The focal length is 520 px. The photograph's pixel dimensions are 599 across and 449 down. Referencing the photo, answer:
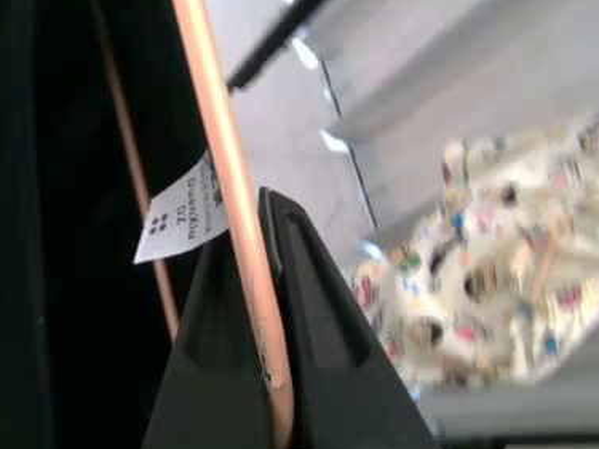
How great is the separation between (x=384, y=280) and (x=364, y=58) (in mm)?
1239

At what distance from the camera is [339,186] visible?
1.820 meters

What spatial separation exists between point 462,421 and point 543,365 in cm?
109.1

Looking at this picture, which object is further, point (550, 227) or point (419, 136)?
point (419, 136)

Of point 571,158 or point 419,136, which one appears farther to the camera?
point 419,136

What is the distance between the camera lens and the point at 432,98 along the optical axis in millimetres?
1653

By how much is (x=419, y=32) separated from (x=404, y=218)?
0.569 m

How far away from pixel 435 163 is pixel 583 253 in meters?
1.088

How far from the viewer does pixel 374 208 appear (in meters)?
1.838

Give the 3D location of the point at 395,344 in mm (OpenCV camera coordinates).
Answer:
(120, 155, 700)

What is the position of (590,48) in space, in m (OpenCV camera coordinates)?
(0.659, -0.405, 1.306)

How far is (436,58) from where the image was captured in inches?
61.69

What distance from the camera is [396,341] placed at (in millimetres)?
700

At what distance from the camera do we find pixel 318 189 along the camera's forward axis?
176.1 centimetres

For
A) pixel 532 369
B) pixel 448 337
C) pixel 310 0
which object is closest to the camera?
pixel 532 369

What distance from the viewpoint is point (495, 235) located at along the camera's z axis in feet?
2.220

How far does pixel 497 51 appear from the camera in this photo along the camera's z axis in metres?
1.482

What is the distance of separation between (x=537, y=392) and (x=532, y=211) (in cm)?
86.8

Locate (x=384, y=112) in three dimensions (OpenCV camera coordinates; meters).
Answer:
(0.267, -0.364, 1.753)

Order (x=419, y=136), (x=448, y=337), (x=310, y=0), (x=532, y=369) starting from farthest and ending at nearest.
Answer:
1. (x=419, y=136)
2. (x=310, y=0)
3. (x=448, y=337)
4. (x=532, y=369)

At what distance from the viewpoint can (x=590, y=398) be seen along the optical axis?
1296 millimetres

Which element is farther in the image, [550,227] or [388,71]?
[388,71]

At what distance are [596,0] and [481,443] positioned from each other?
1060 millimetres
